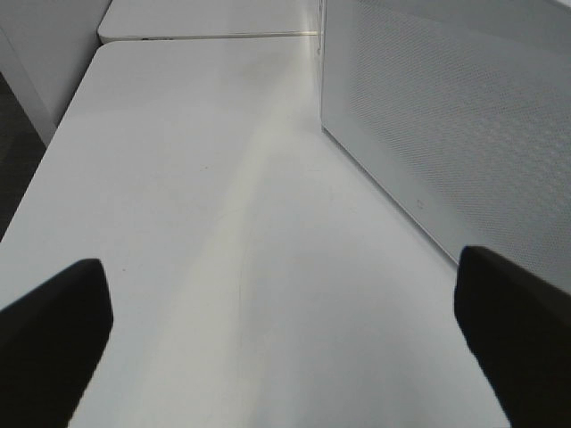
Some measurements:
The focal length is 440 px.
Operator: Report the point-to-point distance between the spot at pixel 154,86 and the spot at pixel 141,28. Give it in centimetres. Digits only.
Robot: 16.6
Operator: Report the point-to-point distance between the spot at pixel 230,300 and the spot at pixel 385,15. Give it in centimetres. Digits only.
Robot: 27.8
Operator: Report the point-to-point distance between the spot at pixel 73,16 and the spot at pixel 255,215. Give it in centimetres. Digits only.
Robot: 43.2
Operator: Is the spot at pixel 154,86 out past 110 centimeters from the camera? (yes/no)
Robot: no
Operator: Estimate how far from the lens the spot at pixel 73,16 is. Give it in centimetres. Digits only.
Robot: 64.4
